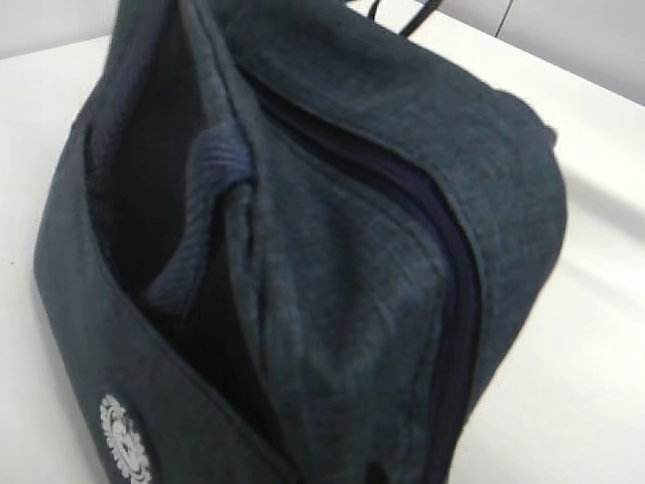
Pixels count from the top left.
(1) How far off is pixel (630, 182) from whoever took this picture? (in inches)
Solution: 14.7 inches
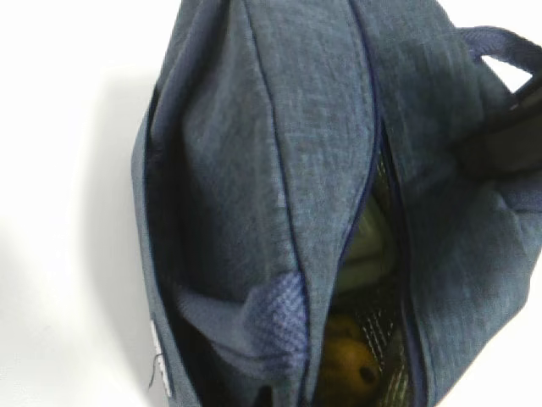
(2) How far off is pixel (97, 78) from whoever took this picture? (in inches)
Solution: 10.8 inches
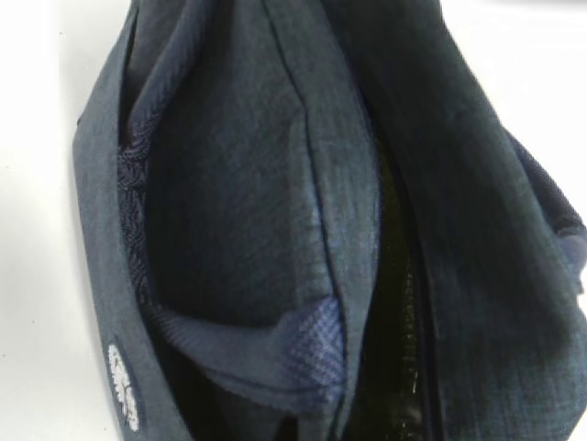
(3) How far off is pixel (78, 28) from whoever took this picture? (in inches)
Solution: 10.4 inches
